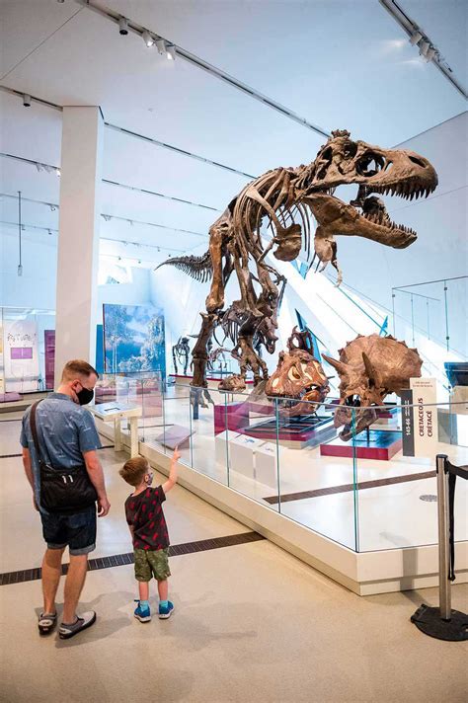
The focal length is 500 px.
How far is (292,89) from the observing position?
26.0ft

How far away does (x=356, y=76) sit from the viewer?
24.6ft

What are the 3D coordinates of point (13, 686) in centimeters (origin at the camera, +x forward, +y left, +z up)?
(218, 96, -146)

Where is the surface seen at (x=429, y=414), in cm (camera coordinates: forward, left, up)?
(306, -120, -38)

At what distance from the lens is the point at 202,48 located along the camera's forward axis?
6949mm

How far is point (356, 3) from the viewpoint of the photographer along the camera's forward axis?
6047mm

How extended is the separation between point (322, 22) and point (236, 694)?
23.4 ft

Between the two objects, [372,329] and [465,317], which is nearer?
[465,317]

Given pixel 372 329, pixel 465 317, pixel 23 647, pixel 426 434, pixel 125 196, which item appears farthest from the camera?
pixel 125 196

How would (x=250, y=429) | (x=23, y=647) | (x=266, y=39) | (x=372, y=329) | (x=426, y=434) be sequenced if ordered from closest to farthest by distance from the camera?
1. (x=23, y=647)
2. (x=426, y=434)
3. (x=250, y=429)
4. (x=266, y=39)
5. (x=372, y=329)

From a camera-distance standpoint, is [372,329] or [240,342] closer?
[240,342]

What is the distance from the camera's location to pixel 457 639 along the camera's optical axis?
2.37m

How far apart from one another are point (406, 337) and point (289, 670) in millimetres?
7704

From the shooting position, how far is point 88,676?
2227mm

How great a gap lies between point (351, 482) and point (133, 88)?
7.36 meters

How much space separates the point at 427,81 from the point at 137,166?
6.02m

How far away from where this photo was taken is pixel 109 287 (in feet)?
64.7

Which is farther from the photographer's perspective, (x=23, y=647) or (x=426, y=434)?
(x=426, y=434)

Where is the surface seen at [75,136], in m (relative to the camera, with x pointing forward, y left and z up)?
(8.53, 2.71, 3.67)

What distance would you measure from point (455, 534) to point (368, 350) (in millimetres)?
2336

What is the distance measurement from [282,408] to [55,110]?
752 cm

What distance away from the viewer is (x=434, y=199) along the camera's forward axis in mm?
8781

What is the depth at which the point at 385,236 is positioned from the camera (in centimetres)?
425
